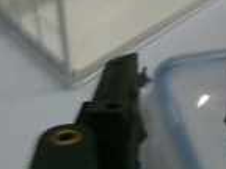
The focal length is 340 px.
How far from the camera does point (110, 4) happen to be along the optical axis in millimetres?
278

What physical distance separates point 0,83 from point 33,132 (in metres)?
0.048

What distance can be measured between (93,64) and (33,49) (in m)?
0.049

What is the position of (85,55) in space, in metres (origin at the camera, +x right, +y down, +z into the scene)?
(-0.018, -0.020, 0.239)

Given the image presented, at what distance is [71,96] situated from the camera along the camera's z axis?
9.20 inches

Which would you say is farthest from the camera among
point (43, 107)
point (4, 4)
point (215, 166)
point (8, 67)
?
point (4, 4)

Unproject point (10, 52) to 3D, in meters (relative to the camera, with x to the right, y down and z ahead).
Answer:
(-0.075, -0.024, 0.261)

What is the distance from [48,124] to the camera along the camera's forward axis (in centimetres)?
22.0

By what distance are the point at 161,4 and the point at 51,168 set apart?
0.773ft

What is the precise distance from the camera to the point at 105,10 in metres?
0.273

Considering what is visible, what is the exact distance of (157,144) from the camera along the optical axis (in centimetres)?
20.7

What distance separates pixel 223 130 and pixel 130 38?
0.309 feet

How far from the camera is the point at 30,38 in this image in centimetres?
25.4

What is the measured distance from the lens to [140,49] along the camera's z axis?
264 mm

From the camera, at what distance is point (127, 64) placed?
103 millimetres

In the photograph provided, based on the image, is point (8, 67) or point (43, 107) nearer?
point (43, 107)

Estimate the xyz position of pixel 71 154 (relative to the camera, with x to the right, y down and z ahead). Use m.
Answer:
(-0.008, 0.014, 0.069)

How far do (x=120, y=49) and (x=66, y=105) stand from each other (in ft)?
0.185

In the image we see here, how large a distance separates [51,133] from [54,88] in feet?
0.541

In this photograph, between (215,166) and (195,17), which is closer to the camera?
(215,166)

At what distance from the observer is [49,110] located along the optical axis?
0.227 meters

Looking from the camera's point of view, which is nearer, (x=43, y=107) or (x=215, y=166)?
(x=215, y=166)

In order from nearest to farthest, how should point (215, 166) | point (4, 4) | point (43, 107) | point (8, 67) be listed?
point (215, 166) < point (43, 107) < point (8, 67) < point (4, 4)
